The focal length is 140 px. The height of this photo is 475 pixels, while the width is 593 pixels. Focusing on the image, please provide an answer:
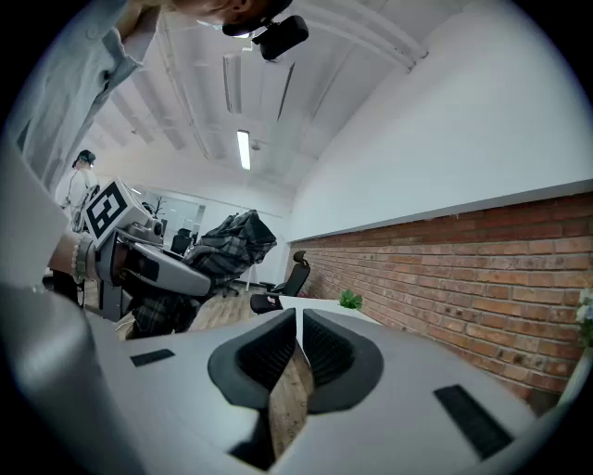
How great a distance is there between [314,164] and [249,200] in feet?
7.280

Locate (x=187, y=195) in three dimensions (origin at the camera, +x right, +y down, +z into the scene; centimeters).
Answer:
(-347.6, -128.1, 366.9)

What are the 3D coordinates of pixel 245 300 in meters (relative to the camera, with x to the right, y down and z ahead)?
(-1.147, 1.407, 2.798)

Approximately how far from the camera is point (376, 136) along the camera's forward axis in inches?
40.47

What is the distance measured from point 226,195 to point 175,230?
6.600 ft

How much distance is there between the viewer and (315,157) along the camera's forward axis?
2778 mm

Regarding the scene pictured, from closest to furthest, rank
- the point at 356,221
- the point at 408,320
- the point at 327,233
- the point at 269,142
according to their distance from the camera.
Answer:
the point at 408,320 → the point at 356,221 → the point at 327,233 → the point at 269,142

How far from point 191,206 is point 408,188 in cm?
506.4

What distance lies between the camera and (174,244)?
2400 millimetres

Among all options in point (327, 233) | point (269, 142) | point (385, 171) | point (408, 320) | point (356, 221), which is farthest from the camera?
point (269, 142)

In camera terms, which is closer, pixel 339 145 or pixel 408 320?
pixel 408 320

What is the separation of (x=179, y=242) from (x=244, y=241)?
11.250 feet

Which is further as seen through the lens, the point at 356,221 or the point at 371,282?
the point at 356,221

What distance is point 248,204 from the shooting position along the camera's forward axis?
13.384 ft

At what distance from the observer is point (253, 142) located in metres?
2.512

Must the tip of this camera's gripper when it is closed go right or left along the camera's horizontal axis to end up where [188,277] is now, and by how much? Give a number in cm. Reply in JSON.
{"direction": "left", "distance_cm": 10.3}

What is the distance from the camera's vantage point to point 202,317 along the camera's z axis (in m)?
1.686

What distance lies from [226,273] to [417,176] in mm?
995

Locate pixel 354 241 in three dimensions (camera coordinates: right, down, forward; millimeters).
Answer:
(573, 59, 1350)

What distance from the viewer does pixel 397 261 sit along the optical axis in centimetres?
82.5

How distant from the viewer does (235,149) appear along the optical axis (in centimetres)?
312.2

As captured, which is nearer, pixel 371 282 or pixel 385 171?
pixel 385 171

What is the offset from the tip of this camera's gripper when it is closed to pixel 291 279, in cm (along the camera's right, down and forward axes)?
(-8.5, 60.6, 193.3)

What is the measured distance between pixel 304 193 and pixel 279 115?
1.864 metres

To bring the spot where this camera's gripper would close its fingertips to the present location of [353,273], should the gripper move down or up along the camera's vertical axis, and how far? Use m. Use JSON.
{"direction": "down", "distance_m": 0.301}

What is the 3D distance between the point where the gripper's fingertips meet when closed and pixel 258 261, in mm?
91

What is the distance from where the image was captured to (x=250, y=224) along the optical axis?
17.0 cm
